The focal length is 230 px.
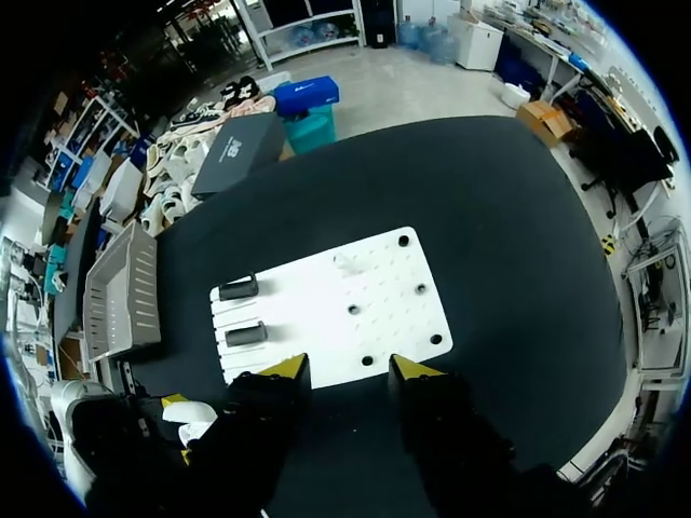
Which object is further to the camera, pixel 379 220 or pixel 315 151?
pixel 315 151

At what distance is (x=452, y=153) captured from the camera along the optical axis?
304 mm

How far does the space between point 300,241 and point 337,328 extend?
0.125 meters

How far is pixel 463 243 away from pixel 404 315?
0.405 ft

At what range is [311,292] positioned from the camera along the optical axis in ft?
0.884

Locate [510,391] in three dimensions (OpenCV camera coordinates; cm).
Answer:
(20.8, 15.7, 21.2)

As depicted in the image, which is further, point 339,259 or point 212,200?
point 212,200

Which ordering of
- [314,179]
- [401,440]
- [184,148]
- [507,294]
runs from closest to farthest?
[401,440] → [507,294] → [314,179] → [184,148]

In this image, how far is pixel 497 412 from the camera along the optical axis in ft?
0.681

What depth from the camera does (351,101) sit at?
139.8 cm

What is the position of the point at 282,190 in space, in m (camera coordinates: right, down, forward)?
(-0.105, -0.125, 0.325)

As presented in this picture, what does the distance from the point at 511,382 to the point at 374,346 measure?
19.3 centimetres

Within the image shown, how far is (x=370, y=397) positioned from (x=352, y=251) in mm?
177

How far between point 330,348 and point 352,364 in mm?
31

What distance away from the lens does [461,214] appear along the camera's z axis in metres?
0.278

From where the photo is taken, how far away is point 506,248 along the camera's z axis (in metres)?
0.258

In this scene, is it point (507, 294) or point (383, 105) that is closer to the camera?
point (507, 294)

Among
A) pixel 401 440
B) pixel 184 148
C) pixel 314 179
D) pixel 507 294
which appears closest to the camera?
pixel 401 440

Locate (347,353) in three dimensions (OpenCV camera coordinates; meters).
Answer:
(-0.004, 0.093, 0.246)

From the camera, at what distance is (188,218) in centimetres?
34.9

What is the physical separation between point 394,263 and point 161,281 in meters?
0.417

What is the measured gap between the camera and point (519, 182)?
0.278 meters

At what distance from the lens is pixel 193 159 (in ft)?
2.003
